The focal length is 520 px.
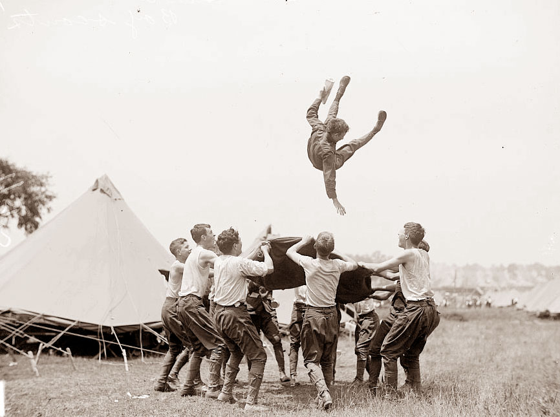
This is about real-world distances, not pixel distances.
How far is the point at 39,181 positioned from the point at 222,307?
23421mm

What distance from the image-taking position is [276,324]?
286 inches

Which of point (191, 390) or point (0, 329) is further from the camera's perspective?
point (0, 329)

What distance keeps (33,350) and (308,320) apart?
6.30m

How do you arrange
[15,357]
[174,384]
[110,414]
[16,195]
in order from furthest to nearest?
1. [16,195]
2. [15,357]
3. [174,384]
4. [110,414]

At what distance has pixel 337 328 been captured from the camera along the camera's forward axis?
556 centimetres

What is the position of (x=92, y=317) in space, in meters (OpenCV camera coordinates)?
(-3.24, 1.89, 8.93)

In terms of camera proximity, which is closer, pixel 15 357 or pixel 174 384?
pixel 174 384

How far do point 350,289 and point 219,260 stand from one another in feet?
5.56

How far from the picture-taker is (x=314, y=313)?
5395mm

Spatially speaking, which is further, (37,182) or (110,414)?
(37,182)

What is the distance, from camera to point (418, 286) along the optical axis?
18.1 ft

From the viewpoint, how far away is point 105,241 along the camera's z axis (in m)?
10.5

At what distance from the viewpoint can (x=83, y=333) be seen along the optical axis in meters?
9.43

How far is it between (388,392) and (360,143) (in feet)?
9.39

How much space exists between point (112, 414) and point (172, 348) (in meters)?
1.32

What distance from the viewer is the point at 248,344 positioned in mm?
5348

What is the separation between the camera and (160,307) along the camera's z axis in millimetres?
9859

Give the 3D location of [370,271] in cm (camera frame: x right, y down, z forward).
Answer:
(103, 72, 589)

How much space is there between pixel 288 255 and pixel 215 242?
1.03 m

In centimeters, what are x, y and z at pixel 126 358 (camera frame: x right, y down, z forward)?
(-260, 254, 873)

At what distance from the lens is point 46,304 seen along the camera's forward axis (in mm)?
9094

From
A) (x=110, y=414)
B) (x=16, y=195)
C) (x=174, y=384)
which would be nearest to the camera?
(x=110, y=414)
